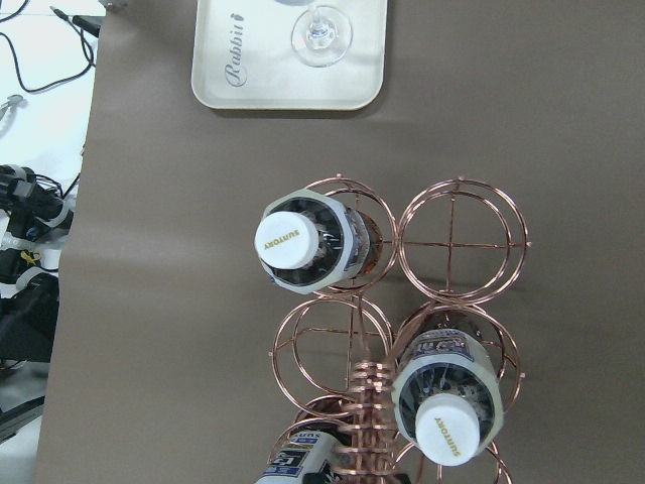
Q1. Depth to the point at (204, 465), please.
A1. The distance between the lens and the point at (204, 465) is 53.6 cm.

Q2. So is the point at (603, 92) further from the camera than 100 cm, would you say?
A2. No.

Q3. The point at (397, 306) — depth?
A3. The range from the camera to the point at (397, 306) is 50.6 cm.

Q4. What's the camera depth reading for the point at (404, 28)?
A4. The camera is separated from the point at (404, 28) by 51.6 cm.

